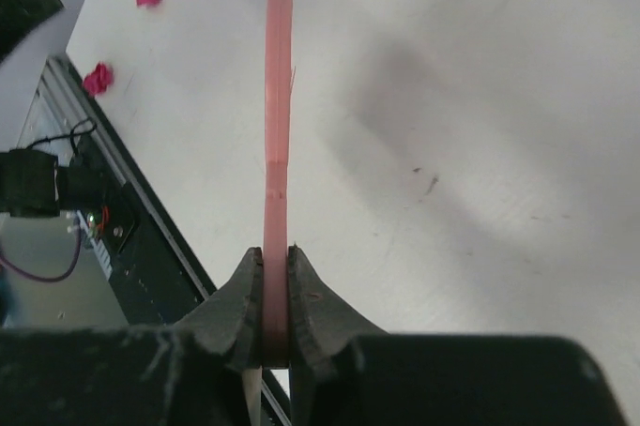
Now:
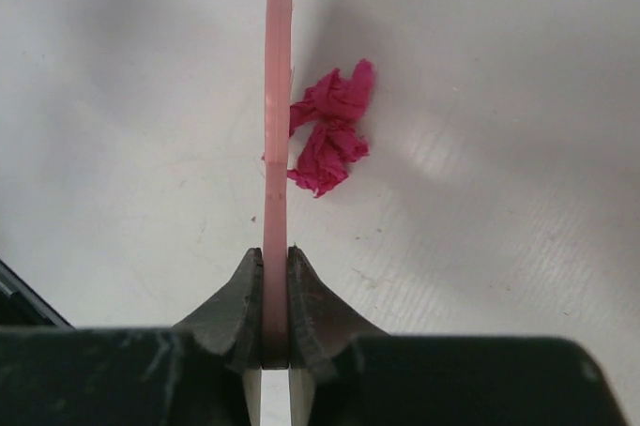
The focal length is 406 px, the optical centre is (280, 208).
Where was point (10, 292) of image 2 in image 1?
[124, 180]
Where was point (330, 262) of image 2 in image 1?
[492, 235]
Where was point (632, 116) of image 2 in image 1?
out of view
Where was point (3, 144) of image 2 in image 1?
[166, 40]
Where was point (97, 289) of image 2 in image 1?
[215, 198]
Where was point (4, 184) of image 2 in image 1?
[154, 78]
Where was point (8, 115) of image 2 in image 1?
[181, 14]
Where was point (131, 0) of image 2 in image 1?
out of view
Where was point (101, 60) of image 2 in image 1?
out of view
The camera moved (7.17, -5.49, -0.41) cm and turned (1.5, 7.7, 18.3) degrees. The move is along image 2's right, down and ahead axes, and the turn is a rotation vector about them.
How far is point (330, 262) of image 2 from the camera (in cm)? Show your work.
Same point in image 1: (492, 235)
Lens distortion: small
Corrected for the turn = (492, 235) rotated by (-1.5, -7.7, -18.3) degrees = (427, 188)
Disparity in x = 427 - 330 = 97 px
Pixels from centre = 427 - 280 = 147 px
Depth = (focal length * move right - pixels from centre * move ahead) / disparity = (406 * 7.17 - 147 * (-0.41)) / 97 = (2911.02 - (-60.27)) / 97 = 2971.29 / 97 = 30.6 cm
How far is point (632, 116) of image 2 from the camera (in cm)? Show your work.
Same point in image 1: out of view, so can't triangulate
Estimated depth ~ 20.7 cm
